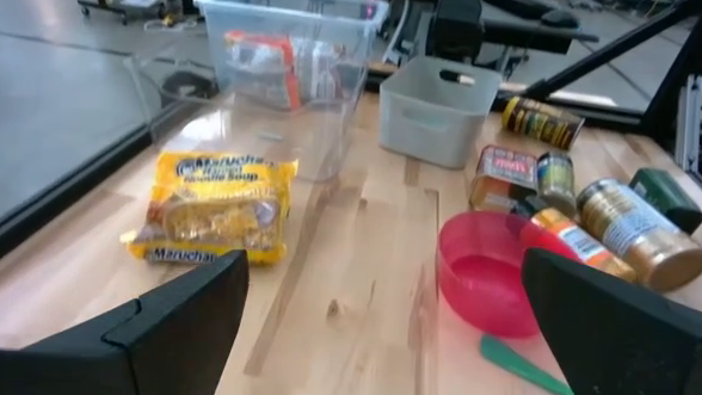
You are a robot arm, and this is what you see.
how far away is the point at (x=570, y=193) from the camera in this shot 0.410 metres
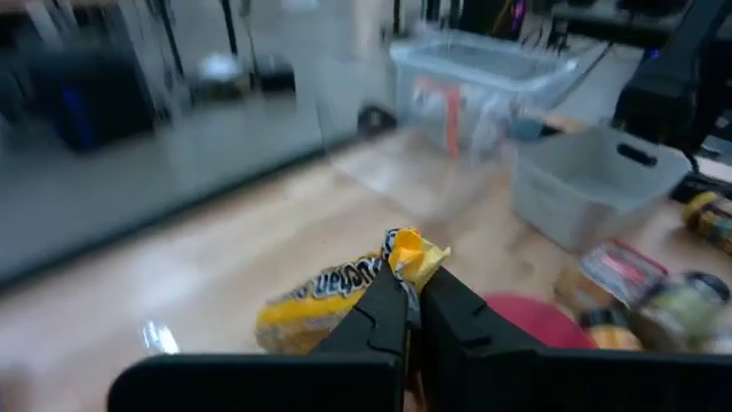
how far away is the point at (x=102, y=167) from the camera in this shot 2.095 metres
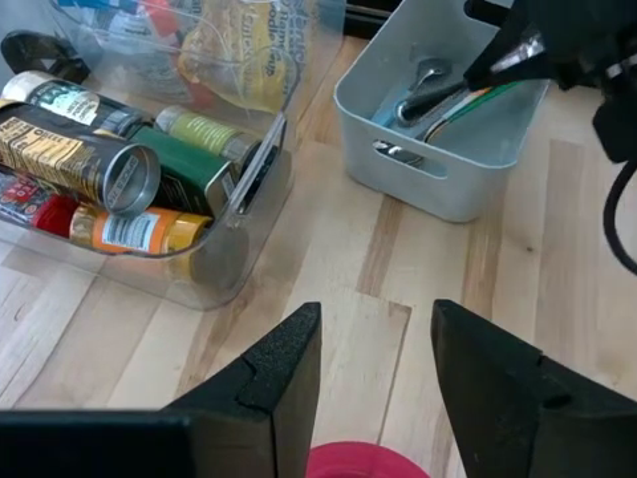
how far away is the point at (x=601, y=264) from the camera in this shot 0.320 metres
